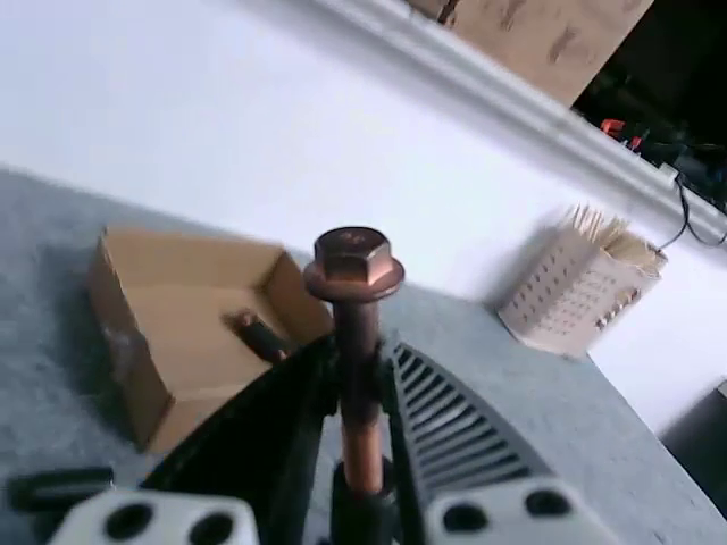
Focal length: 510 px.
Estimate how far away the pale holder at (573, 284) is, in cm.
69.6
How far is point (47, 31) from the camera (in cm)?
37.1
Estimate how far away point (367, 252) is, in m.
0.109
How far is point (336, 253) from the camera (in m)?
0.110
